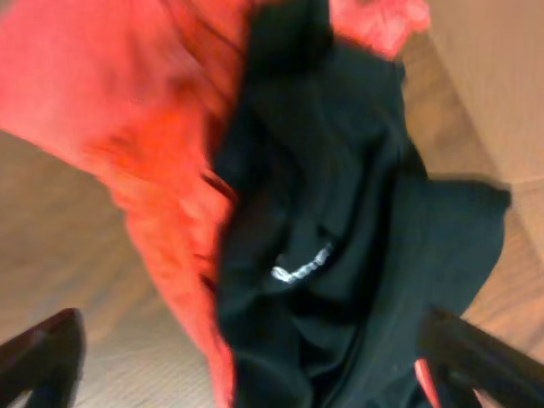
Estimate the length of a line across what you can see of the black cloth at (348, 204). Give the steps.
Actual span ≈ 15.4 cm
Opposite edges: (238, 204), (508, 204)
Apparent span = 508 - 238 = 270 px
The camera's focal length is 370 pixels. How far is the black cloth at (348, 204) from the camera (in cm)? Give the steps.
Depth = focal length × actual span / apparent span = 370 × 15.4 / 270 = 21.1 cm
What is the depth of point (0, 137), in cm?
24.5
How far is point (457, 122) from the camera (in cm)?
33.8
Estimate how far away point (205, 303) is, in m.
0.26
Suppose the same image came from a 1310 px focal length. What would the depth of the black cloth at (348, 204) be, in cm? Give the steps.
Depth = focal length × actual span / apparent span = 1310 × 15.4 / 270 = 74.7 cm
